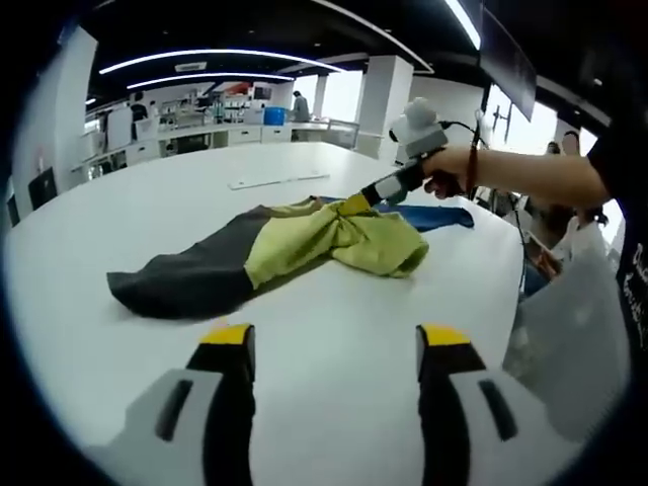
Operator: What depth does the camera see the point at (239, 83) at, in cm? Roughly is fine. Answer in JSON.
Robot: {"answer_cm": 469}
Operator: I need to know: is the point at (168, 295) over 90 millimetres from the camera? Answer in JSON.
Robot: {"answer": true}
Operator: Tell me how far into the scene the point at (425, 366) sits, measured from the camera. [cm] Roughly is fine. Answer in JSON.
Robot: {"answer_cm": 8}
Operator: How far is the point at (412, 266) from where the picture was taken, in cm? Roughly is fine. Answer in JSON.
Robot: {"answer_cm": 27}
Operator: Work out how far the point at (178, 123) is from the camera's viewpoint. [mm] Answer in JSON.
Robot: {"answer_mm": 2562}
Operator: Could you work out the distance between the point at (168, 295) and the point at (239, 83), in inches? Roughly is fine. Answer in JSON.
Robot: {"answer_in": 277}
